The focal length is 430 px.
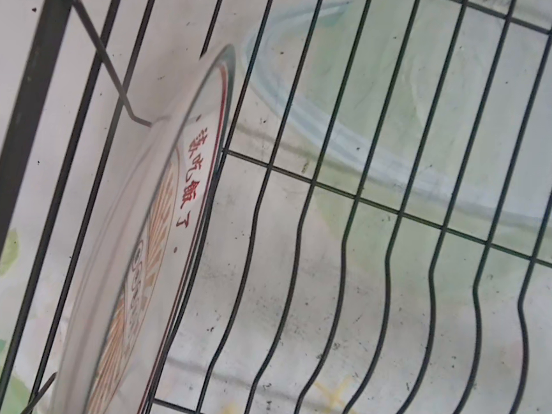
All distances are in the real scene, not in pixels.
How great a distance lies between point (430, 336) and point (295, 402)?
0.289ft

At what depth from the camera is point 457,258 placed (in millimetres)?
293

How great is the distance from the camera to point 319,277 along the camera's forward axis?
0.881 feet

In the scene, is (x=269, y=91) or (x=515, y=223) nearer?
(x=269, y=91)

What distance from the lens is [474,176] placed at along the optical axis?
0.973 ft

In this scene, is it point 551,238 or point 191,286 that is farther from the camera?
point 551,238

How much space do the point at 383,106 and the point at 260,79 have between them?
0.244ft

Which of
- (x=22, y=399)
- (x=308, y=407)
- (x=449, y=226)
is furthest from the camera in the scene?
(x=449, y=226)

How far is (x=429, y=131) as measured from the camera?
288 mm

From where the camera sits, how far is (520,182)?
30.6 cm

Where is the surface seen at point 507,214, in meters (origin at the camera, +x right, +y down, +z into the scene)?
(0.133, 0.005, 0.303)

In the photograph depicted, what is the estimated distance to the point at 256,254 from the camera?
258mm

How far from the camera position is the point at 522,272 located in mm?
307

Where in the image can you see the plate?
(135,300)

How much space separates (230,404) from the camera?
253 millimetres

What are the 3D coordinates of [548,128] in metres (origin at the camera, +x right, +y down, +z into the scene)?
(0.157, -0.044, 0.312)

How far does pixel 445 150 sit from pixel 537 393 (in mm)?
152

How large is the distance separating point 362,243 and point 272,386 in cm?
9.6
